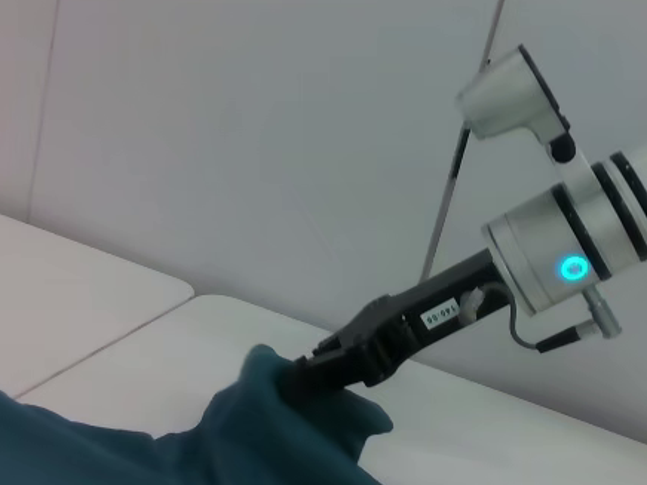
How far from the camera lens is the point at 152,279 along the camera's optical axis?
0.82m

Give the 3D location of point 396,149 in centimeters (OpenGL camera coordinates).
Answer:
(6.1, 7.8, -75.1)

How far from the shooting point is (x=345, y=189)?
775 millimetres

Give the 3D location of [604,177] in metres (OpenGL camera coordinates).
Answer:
(0.142, 0.033, -0.452)

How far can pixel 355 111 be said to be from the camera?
2.479 ft

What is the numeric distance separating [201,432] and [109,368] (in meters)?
0.12

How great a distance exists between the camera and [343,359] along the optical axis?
20.62 inches

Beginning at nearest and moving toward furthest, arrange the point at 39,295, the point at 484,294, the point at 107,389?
1. the point at 484,294
2. the point at 107,389
3. the point at 39,295

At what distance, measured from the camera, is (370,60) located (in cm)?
74.1

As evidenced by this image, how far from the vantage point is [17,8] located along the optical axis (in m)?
0.84

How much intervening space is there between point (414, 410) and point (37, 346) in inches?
11.02

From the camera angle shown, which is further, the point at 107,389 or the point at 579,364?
the point at 579,364

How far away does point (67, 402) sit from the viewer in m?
0.59

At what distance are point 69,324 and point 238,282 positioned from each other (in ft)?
0.57

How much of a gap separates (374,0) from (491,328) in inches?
11.34

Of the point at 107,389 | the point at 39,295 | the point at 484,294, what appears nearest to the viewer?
the point at 484,294

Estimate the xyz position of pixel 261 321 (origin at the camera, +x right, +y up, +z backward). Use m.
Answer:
(-0.054, -0.069, -0.792)

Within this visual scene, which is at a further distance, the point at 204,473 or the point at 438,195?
the point at 438,195

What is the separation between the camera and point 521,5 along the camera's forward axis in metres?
0.69

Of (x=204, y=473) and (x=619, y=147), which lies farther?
(x=619, y=147)

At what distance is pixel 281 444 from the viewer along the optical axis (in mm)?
533

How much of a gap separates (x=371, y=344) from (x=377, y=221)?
0.882 feet
